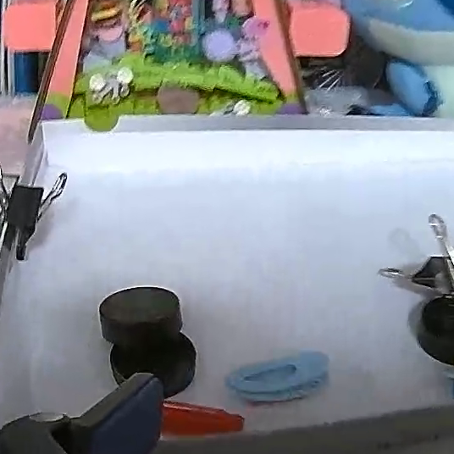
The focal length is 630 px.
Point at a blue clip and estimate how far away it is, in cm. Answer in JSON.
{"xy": [291, 376], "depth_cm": 23.3}
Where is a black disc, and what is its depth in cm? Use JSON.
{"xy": [179, 349], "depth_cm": 24.0}
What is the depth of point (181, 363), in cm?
23.6
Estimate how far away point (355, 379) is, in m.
0.25
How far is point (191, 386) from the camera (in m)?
0.23
